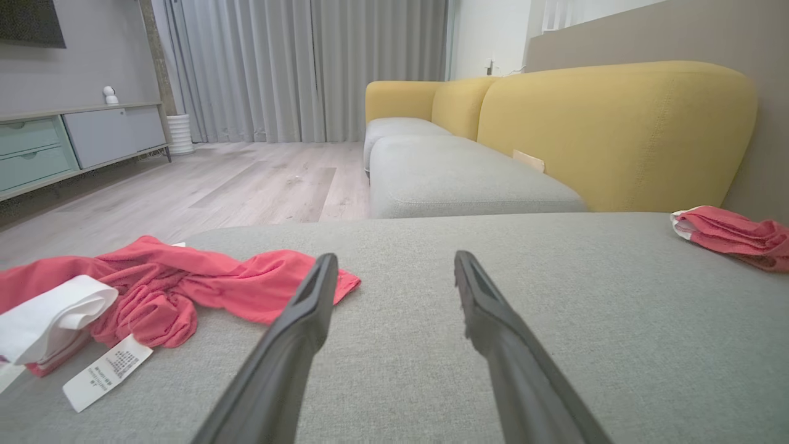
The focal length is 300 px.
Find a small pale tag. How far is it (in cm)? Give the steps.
Pixel: (97, 380)
Edges: (98, 359), (117, 384)
Size in the image = sqrt((117 - 98)**2 + (384 - 359)**2) = 31 px
Physical size ~ 2.4 cm
Distance from the camera = focal length * physical size / size in the image = 300 * 2.4 / 31 = 23.2 cm
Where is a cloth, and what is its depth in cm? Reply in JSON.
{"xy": [713, 227], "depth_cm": 42.9}
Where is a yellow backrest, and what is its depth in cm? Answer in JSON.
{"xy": [637, 128], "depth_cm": 69.9}
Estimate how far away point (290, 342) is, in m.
0.071
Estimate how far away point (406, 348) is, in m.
0.264
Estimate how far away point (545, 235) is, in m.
0.457
